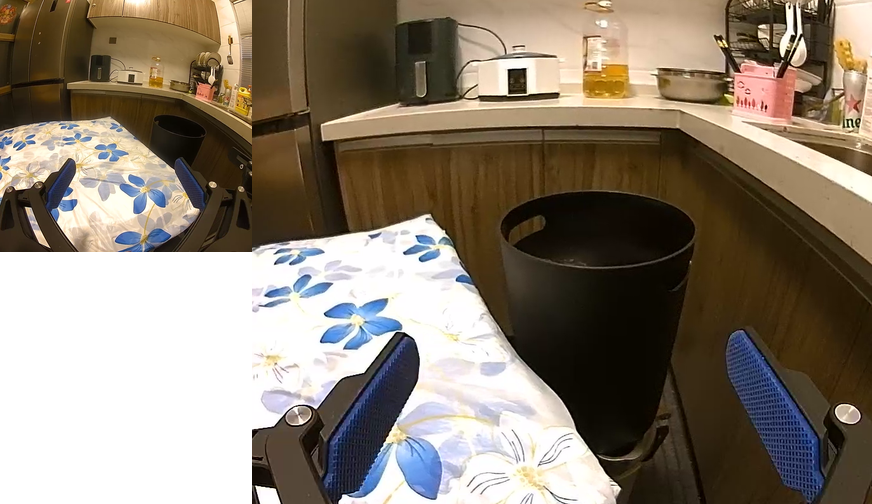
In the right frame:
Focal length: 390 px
What's the camera-distance offset of the white cooker at <519, 76> beyond the pink basket at <764, 96>?
1: 31.9 centimeters
2: 52.3 centimeters
3: 19.4 centimeters
1
Range to the steel bowl at <689, 83>?
1: 48.1 centimeters
2: 114.1 centimeters
3: 74.1 centimeters
4: 31.3 centimeters
2
Give me the range from the camera to the black air fryer at <427, 61>.
1: 112.5 centimeters
2: 44.9 centimeters
3: 178.0 centimeters
4: 71.1 centimeters
1
